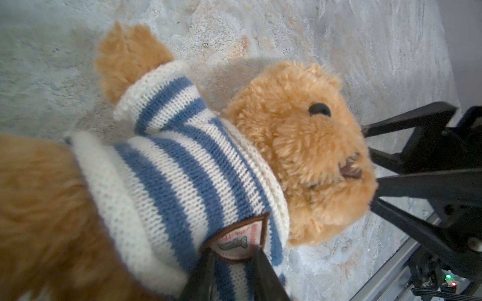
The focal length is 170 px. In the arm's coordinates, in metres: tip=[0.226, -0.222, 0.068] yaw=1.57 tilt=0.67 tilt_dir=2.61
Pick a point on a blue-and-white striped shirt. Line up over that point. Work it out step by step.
Blue-and-white striped shirt: at (169, 169)
Where the gripper would land: (231, 257)
Offset right in the image ≈ -0.034 m
Offset up in the image ≈ 0.045 m
Image right, in the arm's axes = (cos(yaw), sin(yaw)) = (cos(1.57), sin(1.57)) = (0.001, 1.000)
Image up, in the arm's axes = (-sin(yaw), cos(yaw)) = (-1.000, 0.001)
Move = offset right × image right + offset up × image up = -0.034 × (0.001, 1.000) + 0.045 × (-1.000, 0.001) = (-0.045, -0.034) m
Goal = tip + move = (0.226, -0.222) + (-0.045, -0.034) = (0.181, -0.256) m
Distance to move = √((-0.045)² + (-0.034)²) = 0.056 m
Already lined up (within 0.02 m)? 0.056 ≥ 0.02, so no
